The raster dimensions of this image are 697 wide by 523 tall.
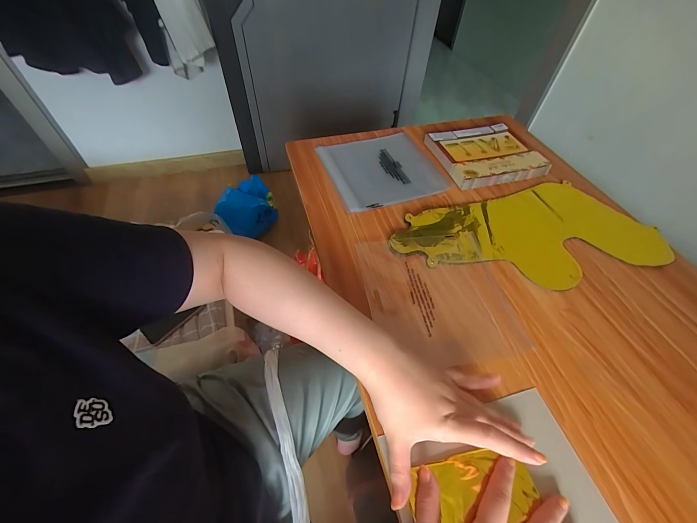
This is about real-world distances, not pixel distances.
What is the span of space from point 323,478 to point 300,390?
52.3 cm

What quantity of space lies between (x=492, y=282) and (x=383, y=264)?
0.160 metres

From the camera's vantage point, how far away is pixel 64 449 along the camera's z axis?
189mm

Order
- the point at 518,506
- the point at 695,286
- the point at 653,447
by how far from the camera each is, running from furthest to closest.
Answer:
the point at 695,286 > the point at 653,447 > the point at 518,506

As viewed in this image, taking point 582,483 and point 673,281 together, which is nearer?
point 582,483

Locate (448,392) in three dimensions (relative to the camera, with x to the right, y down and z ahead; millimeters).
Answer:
(100, 132, 306)

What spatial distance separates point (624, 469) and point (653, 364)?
5.73 inches

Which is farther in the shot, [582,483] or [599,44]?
[599,44]

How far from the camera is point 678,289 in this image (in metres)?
0.443

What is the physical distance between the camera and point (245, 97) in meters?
1.500

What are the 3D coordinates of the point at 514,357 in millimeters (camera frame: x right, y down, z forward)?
(202, 117, 371)

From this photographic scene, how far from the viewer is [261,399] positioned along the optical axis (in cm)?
50.0

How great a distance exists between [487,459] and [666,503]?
0.165 m

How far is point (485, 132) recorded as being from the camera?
64.8cm

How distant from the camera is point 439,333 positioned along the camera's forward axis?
15.34 inches

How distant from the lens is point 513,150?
61.2 cm

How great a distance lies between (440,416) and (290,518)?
333 millimetres

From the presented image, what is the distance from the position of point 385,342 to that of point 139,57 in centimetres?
150.7

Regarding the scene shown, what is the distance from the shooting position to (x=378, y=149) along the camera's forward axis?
63.1cm

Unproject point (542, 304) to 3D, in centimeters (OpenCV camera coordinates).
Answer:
(26.8, 5.9, 41.9)

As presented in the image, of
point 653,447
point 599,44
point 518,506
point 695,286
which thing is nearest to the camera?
point 518,506

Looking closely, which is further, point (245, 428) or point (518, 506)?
point (245, 428)

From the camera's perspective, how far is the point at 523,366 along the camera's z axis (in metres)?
0.364
